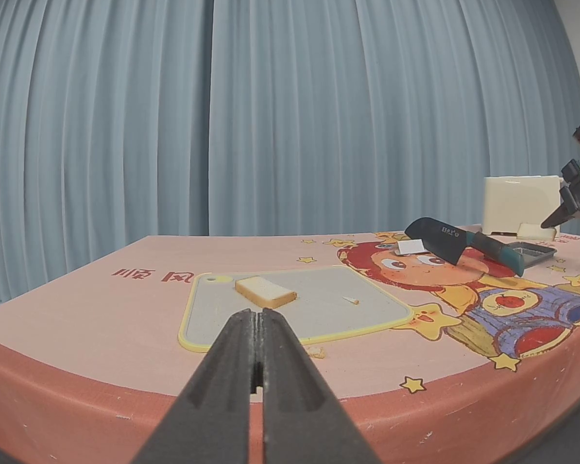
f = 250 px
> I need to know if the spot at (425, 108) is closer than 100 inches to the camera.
Yes.
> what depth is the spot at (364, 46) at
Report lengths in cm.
111.3 centimeters.
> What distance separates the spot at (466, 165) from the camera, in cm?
130.3 centimeters.
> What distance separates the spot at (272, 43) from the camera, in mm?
1070 millimeters.
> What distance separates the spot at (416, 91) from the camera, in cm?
119.9 centimeters.
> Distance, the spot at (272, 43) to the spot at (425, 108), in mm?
903 millimeters.
